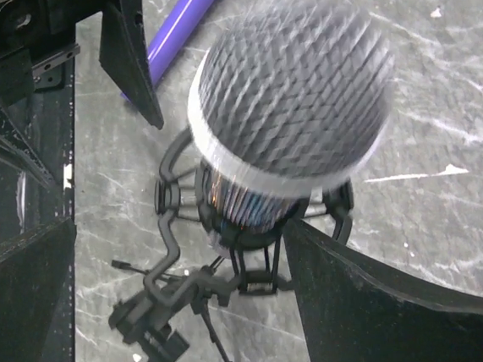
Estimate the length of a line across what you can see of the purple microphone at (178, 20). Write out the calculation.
True size ≈ 3.3 cm
Edge pixels: (169, 14), (192, 31)
Size in the image = √((192 - 169)² + (31 - 14)²) = 29 px
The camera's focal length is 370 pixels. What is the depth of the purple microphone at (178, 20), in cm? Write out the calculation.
Depth = focal length × true size / size in the image = 370 × 3.3 / 29 = 42.1 cm
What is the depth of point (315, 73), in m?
0.087
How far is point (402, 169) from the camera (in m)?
0.382
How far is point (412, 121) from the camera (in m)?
0.389
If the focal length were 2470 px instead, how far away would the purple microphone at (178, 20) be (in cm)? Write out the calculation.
Depth = focal length × true size / size in the image = 2470 × 3.3 / 29 = 281.1 cm
